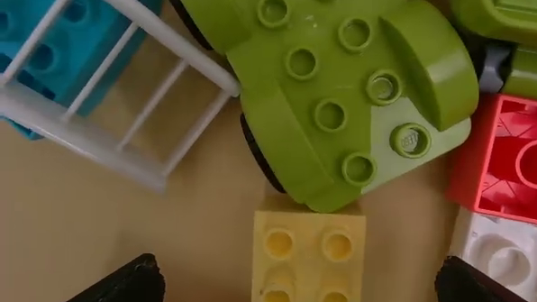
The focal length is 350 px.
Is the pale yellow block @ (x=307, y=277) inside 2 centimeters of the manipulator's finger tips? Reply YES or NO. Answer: YES
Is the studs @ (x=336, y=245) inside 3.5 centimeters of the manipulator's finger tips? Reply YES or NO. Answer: YES
